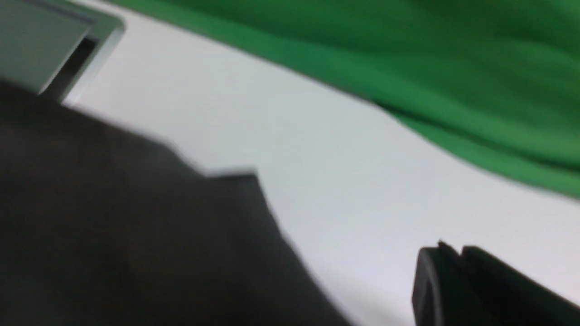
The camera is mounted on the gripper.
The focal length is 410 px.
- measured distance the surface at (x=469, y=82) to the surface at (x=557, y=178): 6.6 centimetres
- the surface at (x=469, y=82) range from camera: 20.9 centimetres
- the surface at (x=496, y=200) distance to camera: 20.8 centimetres
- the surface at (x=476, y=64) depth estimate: 20.0 centimetres
